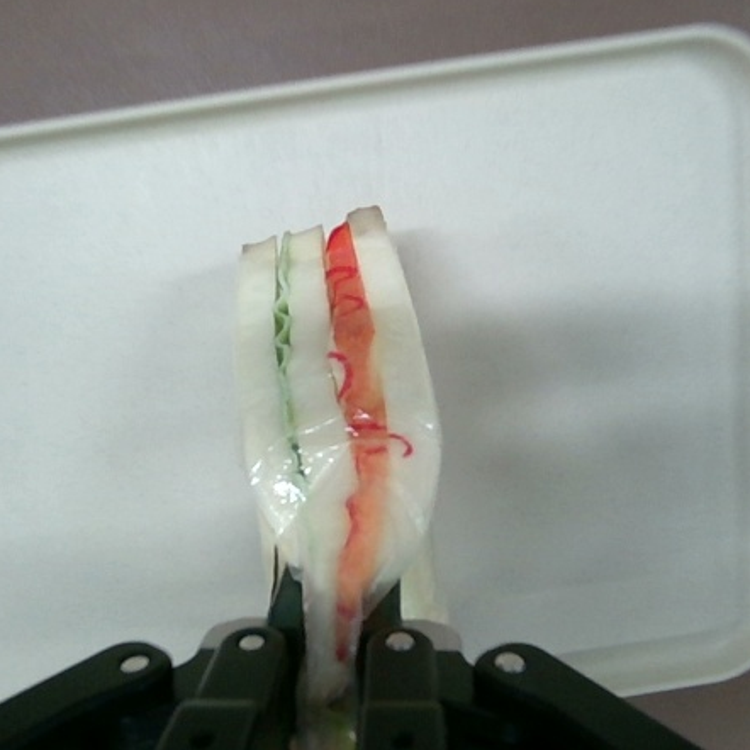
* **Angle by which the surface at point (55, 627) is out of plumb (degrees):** 90°
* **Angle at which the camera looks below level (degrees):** 78°
